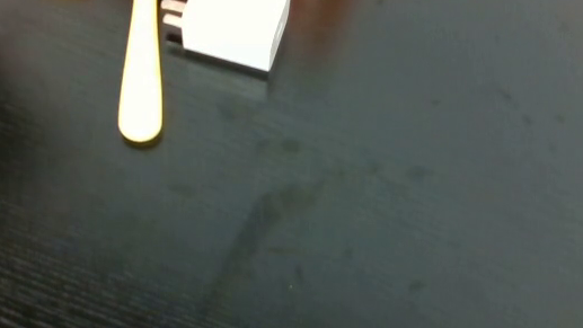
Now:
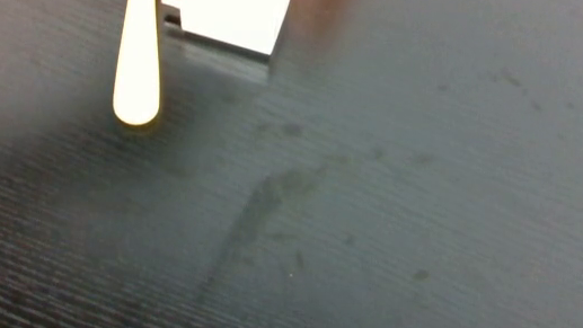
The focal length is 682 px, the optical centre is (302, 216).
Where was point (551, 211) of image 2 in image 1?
[542, 222]
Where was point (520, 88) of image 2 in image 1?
[511, 102]
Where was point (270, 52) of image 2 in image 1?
[268, 69]
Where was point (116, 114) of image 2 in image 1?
[121, 133]
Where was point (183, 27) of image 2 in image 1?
[184, 46]
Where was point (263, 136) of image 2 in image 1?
[262, 152]
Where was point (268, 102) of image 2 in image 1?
[268, 118]
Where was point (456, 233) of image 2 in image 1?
[449, 245]
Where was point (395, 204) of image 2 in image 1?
[390, 217]
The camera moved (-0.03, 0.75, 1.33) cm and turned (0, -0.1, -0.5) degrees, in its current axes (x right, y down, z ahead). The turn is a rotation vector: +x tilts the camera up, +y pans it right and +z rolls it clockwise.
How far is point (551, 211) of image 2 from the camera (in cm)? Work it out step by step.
Match in image 1: (542, 222)
Lens distortion: small
Corrected for the turn = (542, 222) rotated by (0, 0.1, 0.5) degrees = (543, 224)
Shift in y = 224 − 211 = 13 px
Pixels from centre = 224 − 216 = 8 px
Depth = (focal length × move down − pixels from centre × move ahead) ÷ shift = (682 × 0.75 − 8 × 1.33) ÷ 13 = (511.5 − 10.64) ÷ 13 = 500.86 ÷ 13 = 38.5 cm
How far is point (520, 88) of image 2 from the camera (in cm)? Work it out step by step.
Match in image 1: (511, 102)
Lens distortion: small
Corrected for the turn = (511, 102) rotated by (0, 0.1, 0.5) degrees = (513, 104)
Shift in y = 104 − 88 = 16 px
Pixels from centre = 104 − 216 = -112 px
Depth = (focal length × move down − pixels from centre × move ahead) ÷ shift = (682 × 0.75 − (-112) × 1.33) ÷ 16 = (511.5 − (-148.96)) ÷ 16 = 660.46 ÷ 16 = 41.3 cm
